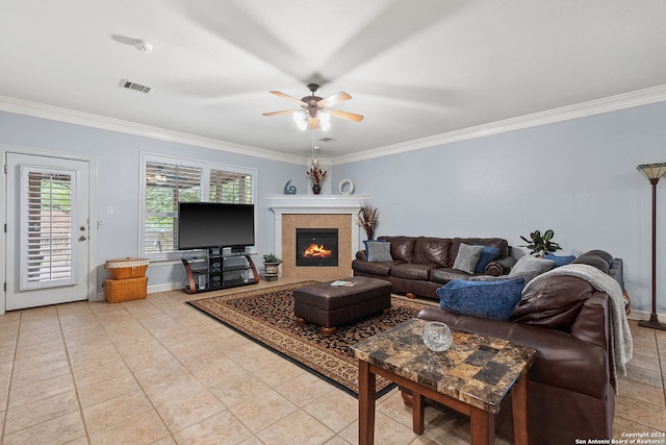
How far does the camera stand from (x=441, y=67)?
299cm

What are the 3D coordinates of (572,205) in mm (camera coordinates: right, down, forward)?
(3112, -216, 4078)

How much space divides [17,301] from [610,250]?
291 inches

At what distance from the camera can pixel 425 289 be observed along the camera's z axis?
4.58 m

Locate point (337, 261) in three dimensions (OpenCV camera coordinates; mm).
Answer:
(96, 791, 6457)

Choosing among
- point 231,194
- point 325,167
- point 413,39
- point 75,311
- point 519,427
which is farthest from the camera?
point 325,167

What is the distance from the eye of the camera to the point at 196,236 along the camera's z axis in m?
5.10

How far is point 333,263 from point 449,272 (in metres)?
2.61

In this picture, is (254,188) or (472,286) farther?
(254,188)

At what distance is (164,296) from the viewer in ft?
15.6

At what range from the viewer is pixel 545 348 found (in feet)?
4.69

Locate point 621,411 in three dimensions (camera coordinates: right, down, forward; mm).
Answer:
(1768, 1153, 1924)

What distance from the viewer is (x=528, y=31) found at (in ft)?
8.04

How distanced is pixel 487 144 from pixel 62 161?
6072 millimetres

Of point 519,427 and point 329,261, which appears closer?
point 519,427

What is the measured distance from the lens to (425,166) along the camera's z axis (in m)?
5.62

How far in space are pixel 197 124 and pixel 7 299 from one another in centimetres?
327

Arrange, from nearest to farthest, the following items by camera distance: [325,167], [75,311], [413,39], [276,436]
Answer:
1. [276,436]
2. [413,39]
3. [75,311]
4. [325,167]

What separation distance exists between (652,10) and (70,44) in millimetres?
4479

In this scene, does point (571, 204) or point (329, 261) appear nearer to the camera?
point (571, 204)

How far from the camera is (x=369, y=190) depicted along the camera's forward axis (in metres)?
6.46

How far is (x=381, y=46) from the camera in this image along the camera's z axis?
2.64 metres

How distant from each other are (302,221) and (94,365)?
434 centimetres
